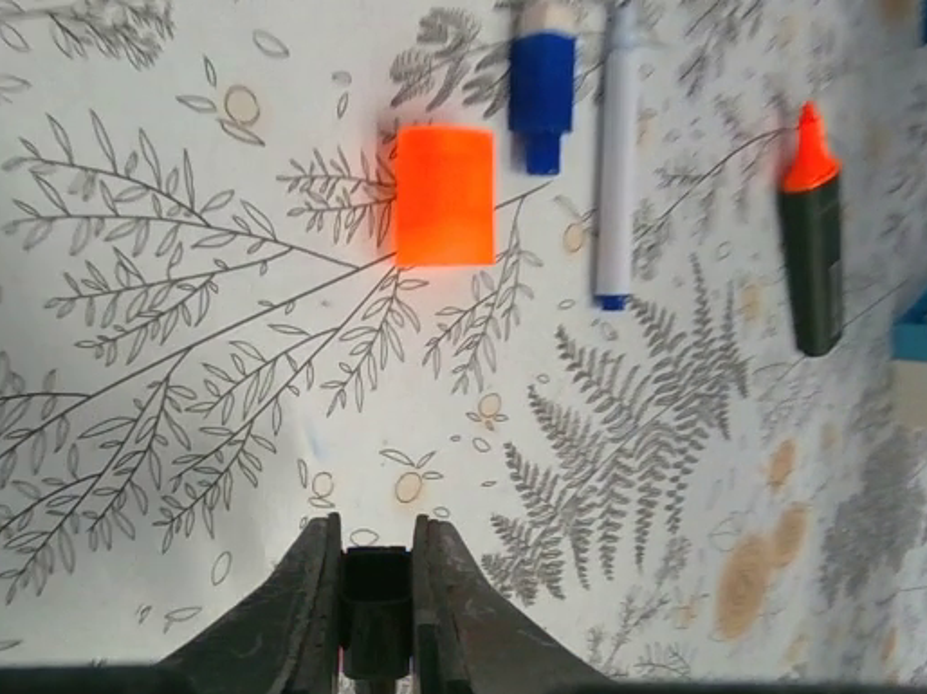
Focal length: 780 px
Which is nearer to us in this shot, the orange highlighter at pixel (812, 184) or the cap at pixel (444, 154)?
Looks like the cap.
